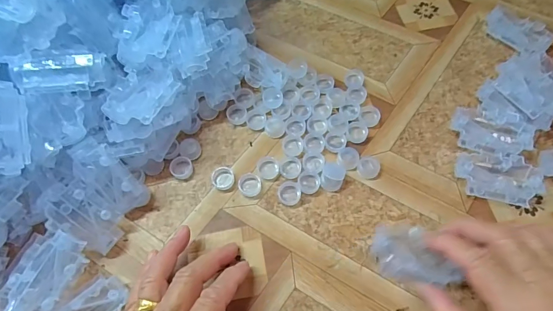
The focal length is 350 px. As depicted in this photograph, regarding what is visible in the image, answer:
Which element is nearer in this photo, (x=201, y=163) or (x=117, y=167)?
(x=117, y=167)

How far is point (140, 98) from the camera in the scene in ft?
0.962

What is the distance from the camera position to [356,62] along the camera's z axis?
383 millimetres

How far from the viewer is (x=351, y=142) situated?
13.32 inches

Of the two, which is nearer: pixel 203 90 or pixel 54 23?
pixel 54 23

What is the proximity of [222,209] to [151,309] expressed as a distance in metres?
0.100

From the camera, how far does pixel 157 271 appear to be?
257 mm

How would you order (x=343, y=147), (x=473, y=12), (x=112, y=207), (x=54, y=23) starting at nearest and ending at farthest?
1. (x=54, y=23)
2. (x=112, y=207)
3. (x=343, y=147)
4. (x=473, y=12)

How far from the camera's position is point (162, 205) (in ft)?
1.042

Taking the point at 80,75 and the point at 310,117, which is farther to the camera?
the point at 310,117

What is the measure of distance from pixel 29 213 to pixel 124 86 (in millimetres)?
133

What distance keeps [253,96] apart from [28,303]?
257mm

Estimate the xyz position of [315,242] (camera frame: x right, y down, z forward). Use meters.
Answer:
(0.033, 0.074, 0.298)

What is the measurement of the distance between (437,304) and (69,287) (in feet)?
0.923

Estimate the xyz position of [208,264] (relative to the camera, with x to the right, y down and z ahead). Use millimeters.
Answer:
(-51, 82, 264)

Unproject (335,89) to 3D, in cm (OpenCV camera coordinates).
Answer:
(6.1, -6.8, 36.2)

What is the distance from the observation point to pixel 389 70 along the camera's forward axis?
376 mm

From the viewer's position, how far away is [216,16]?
0.341m

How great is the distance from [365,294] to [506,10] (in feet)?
1.154

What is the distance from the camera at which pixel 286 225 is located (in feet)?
1.006

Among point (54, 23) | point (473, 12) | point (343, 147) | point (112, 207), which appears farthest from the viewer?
point (473, 12)

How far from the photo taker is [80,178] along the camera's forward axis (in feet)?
0.966

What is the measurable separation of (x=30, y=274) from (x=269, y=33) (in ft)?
1.062
